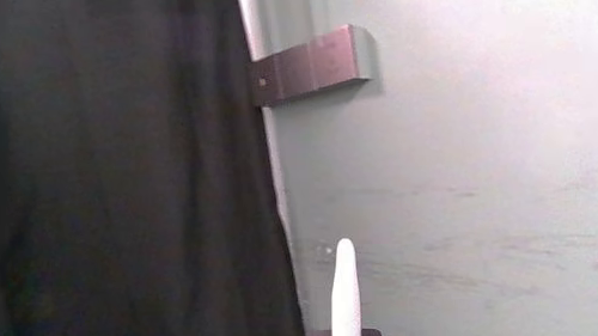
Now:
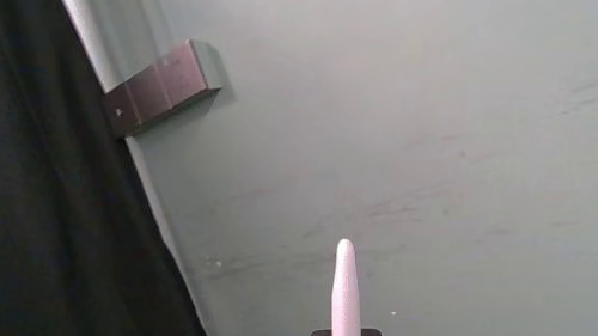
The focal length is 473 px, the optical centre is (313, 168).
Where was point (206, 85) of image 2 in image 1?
[356, 74]
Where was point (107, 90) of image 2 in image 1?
[255, 58]
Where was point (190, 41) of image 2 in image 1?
[350, 26]
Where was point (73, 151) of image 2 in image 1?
[214, 112]
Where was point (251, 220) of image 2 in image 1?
[372, 218]
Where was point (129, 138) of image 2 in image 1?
[266, 108]
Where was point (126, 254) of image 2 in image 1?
[243, 220]
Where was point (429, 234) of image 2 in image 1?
[570, 285]
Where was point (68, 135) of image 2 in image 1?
[213, 97]
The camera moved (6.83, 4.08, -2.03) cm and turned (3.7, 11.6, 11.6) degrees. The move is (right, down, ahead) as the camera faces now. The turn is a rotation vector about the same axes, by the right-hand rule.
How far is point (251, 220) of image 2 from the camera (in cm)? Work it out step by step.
Match in image 1: (372, 218)
Lens distortion: small
Without the rotation = (372, 218) rotated by (-3.7, -11.6, -11.6) degrees = (289, 245)
Parallax in x = 289 - 251 = 38 px
Pixels from centre = 289 - 313 = -24 px
Depth = (focal length * move right - pixels from centre * move ahead) / parallax = (473 * 6.83 - (-24) * (-2.03)) / 38 = (3230.59 - 48.72) / 38 = 3181.87 / 38 = 83.7 cm
